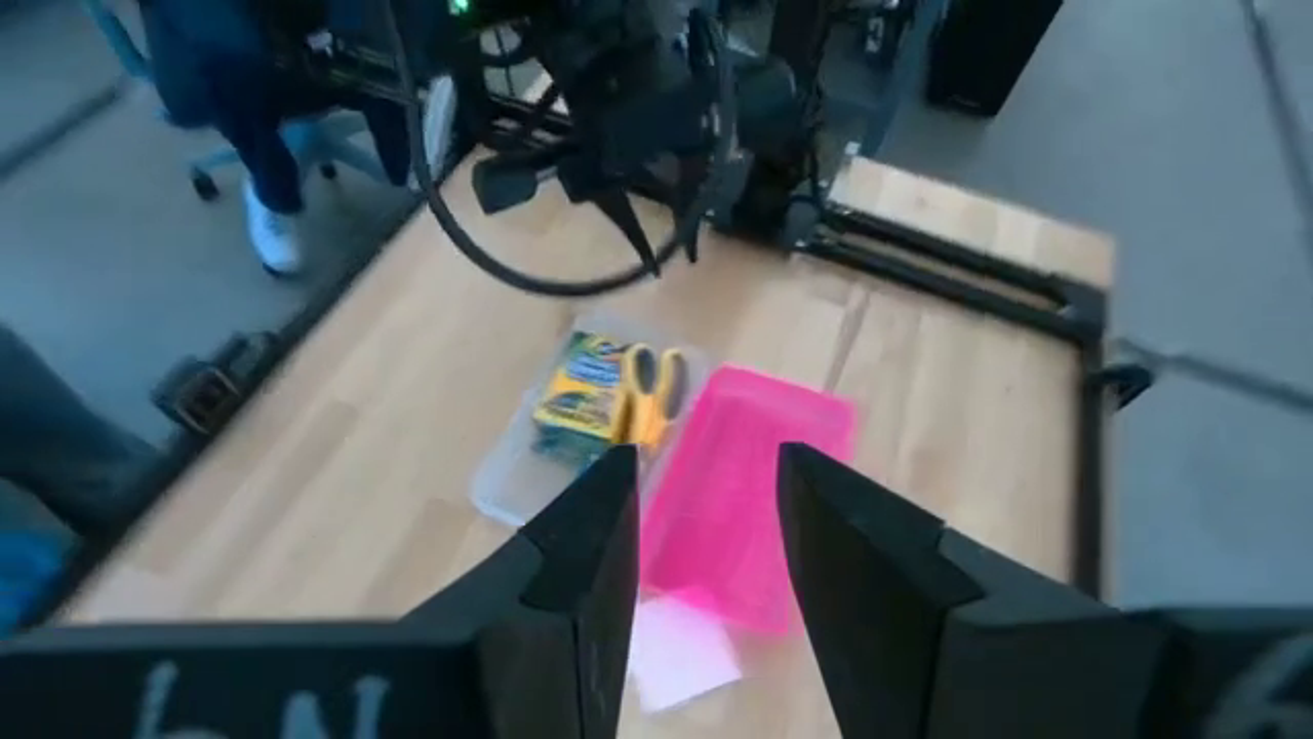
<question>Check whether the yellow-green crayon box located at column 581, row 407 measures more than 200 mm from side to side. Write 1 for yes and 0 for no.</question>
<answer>0</answer>
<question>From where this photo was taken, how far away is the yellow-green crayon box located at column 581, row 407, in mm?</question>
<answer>approx. 570 mm</answer>
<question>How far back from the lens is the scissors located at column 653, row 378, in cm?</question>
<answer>approx. 59.5 cm</answer>
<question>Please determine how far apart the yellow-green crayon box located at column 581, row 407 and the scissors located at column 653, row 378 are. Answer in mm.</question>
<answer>approx. 71 mm</answer>
